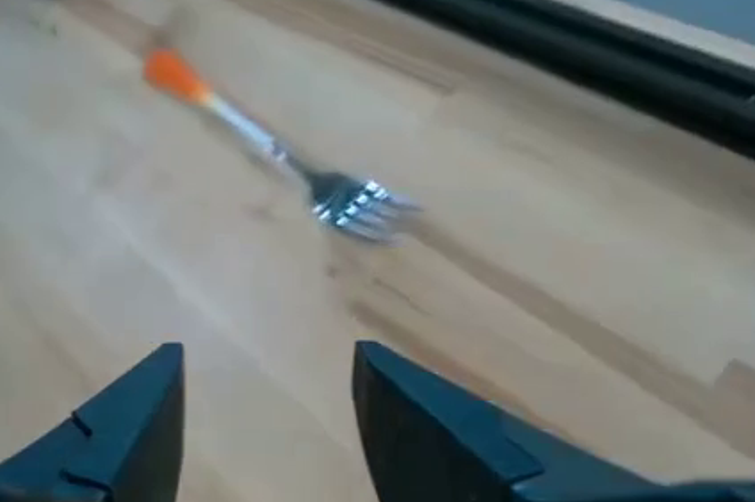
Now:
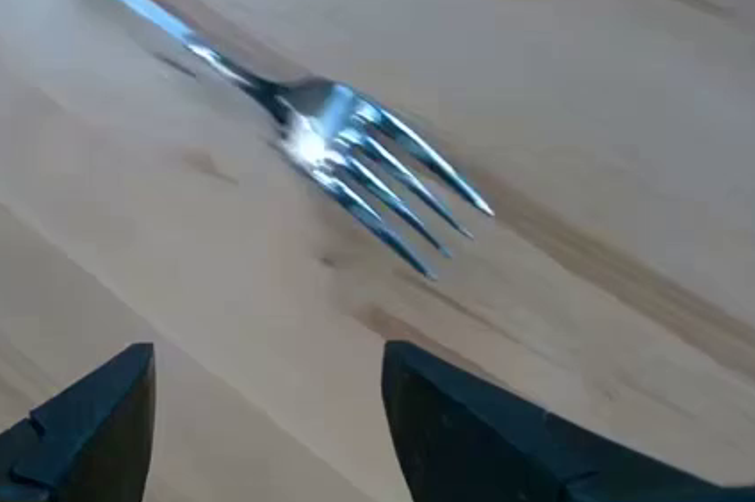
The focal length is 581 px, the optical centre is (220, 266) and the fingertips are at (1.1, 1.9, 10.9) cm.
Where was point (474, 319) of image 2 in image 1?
[417, 308]
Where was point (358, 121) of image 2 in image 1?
[361, 195]
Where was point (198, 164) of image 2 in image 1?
[259, 213]
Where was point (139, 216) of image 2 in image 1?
[213, 244]
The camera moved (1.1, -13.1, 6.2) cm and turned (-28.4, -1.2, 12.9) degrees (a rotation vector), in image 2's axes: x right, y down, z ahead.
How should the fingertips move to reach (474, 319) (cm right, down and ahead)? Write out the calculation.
Same point in image 1: (417, 308)
Lens distortion: small
Without the rotation = (417, 308) rotated by (28.4, 1.2, -12.9) degrees = (424, -50)
Shift in y = -50 - 319 = -369 px
Pixels from centre = -50 - 266 = -316 px
Depth = (focal length · move down - pixels from centre · move ahead) / shift = (581 · (-13.1) - (-316) · 6.2) / (-369) = (-7611.1 - (-1959.2)) / (-369) = -5651.9 / (-369) = 15.3 cm
Right of the camera = (x - centre x) · depth / focal length = (474 - 220) · 15.3 / 581 = 6.7 cm
Down from the camera = (y - centre y) · depth / focal length = (319 - 266) · 15.3 / 581 = 1.4 cm
From the fingertips = (right, down, depth) - fingertips = (6.7, 1.4, 15.3) - (1.1, 1.9, 10.9) = (5.6, -0.5, 4.4) cm
If I closed now, would that point be between the fingertips? no
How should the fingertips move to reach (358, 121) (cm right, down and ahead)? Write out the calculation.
Same point in image 1: (361, 195)
Lens distortion: small
Without the rotation = (361, 195) rotated by (28.4, 1.2, -12.9) degrees = (347, -188)
Shift in y = -188 - 121 = -309 px
Pixels from centre = -188 - 266 = -454 px
Depth = (focal length · move down - pixels from centre · move ahead) / shift = (581 · (-13.1) - (-454) · 6.2) / (-309) = (-7611.1 - (-2814.8)) / (-309) = -4796.3 / (-309) = 15.5 cm
Right of the camera = (x - centre x) · depth / focal length = (358 - 220) · 15.5 / 581 = 3.7 cm
Down from the camera = (y - centre y) · depth / focal length = (121 - 266) · 15.5 / 581 = -3.9 cm
From the fingertips = (right, down, depth) - fingertips = (3.7, -3.9, 15.5) - (1.1, 1.9, 10.9) = (2.6, -5.8, 4.6) cm
If I closed now, would that point be between the fingertips? no
